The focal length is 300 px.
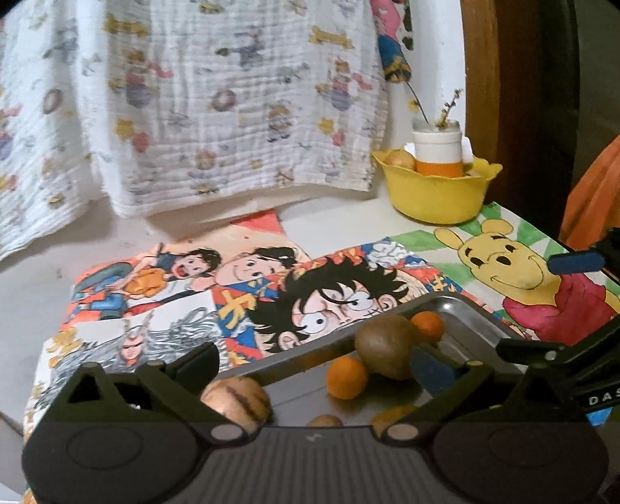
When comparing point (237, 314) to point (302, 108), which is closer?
point (237, 314)

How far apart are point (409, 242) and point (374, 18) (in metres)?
0.379

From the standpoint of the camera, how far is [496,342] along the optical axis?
0.789 feet

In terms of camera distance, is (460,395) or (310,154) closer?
(460,395)

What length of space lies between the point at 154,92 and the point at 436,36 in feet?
1.774

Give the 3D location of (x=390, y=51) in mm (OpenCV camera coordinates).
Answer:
(145, -373, 446)

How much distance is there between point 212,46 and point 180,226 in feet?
0.925

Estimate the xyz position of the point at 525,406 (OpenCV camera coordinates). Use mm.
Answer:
(58, 40, 57)

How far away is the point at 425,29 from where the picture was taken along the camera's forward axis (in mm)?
447

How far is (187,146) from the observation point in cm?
38.3

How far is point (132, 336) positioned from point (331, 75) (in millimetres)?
462

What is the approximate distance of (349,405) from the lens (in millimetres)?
216

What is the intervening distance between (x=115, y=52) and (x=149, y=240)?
306mm

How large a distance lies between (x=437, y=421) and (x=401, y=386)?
18.7 centimetres

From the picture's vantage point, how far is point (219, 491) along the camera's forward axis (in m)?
0.036

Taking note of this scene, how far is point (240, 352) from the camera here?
0.276m

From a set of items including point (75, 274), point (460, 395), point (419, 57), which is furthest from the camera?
point (419, 57)

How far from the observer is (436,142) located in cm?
40.9

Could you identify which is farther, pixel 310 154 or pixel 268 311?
pixel 310 154

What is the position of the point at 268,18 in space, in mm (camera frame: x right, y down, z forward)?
(-63, -350, 341)

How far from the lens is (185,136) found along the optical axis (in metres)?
0.376

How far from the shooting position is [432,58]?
19.07 inches

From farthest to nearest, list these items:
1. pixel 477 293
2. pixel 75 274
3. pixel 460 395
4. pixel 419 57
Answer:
1. pixel 419 57
2. pixel 75 274
3. pixel 477 293
4. pixel 460 395
